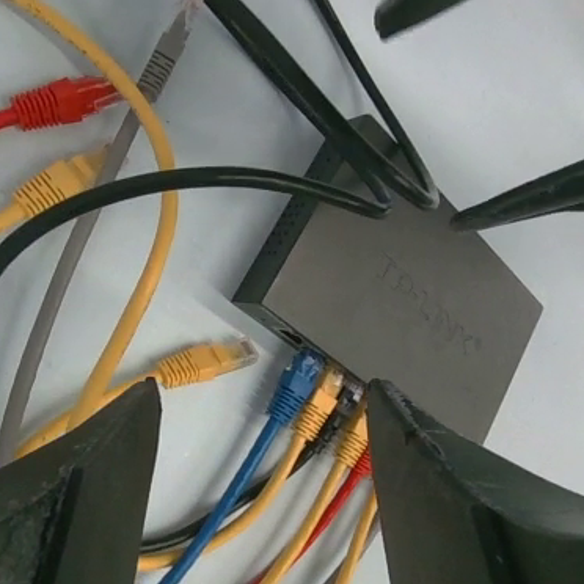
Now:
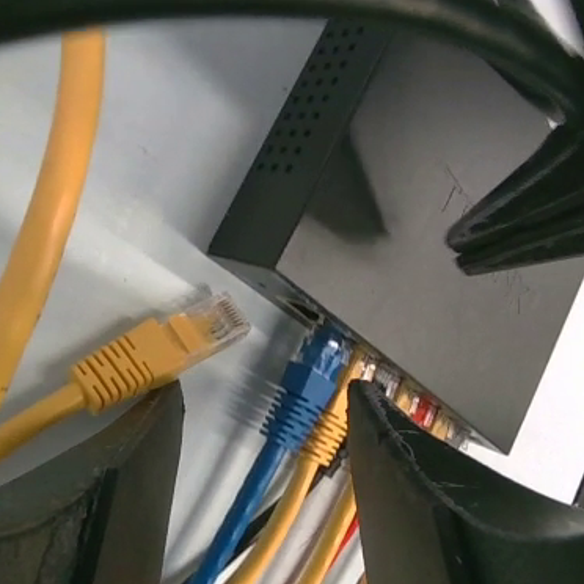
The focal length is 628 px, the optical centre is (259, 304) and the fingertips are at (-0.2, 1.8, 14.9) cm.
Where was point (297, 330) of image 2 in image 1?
[290, 351]
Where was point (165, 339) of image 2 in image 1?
[208, 355]
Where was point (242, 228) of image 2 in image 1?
[250, 286]
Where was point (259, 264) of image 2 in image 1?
[254, 302]
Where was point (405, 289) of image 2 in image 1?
[358, 324]
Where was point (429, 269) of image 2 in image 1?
[373, 310]
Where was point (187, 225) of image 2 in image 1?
[220, 285]
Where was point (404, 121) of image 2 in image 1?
[346, 223]
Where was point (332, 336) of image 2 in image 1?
[308, 353]
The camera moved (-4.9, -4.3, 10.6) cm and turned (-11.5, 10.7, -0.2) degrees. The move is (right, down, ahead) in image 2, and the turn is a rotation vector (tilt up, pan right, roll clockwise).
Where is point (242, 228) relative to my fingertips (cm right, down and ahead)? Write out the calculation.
Match in image 1: (250, 286)
Lens distortion: small
With the camera's turn undone = (250, 286) rotated by (11.5, -10.7, 0.2) degrees = (129, 155)
Parallax in x = 129 - 242 = -113 px
Pixels from centre = 129 - 259 = -130 px
Depth = (focal length * move right - pixels from centre * move ahead) / parallax = (628 * (-4.9) - (-130) * 10.6) / (-113) = (-3077.2 - (-1378)) / (-113) = -1699.2 / (-113) = 15.0 cm
Right of the camera = (x - centre x) * depth / focal length = (242 - 259) * 15.0 / 628 = -0.4 cm
Down from the camera = (y - centre y) * depth / focal length = (228 - 304) * 15.0 / 628 = -1.8 cm
From the fingertips = (right, down, depth) - fingertips = (-0.4, -1.8, 15.0) - (-0.2, 1.8, 14.9) = (-0.2, -3.6, 0.1) cm
Would the fingertips close on that exact spot? no
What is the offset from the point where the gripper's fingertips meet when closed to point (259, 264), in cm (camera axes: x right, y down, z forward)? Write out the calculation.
Match in image 1: (254, 302)
Lens distortion: small
With the camera's turn undone = (254, 302) rotated by (11.5, -10.7, 0.2) degrees = (134, 172)
Parallax in x = 134 - 259 = -125 px
Pixels from centre = 134 - 259 = -125 px
Depth = (focal length * move right - pixels from centre * move ahead) / parallax = (628 * (-4.9) - (-125) * 10.6) / (-125) = (-3077.2 - (-1325)) / (-125) = -1752.2 / (-125) = 14.0 cm
Right of the camera = (x - centre x) * depth / focal length = (259 - 259) * 14.0 / 628 = 0.0 cm
Down from the camera = (y - centre y) * depth / focal length = (264 - 304) * 14.0 / 628 = -0.9 cm
From the fingertips = (right, down, depth) - fingertips = (0.0, -0.9, 14.0) - (-0.2, 1.8, 14.9) = (0.2, -2.7, -0.9) cm
Would the fingertips close on that exact spot? no
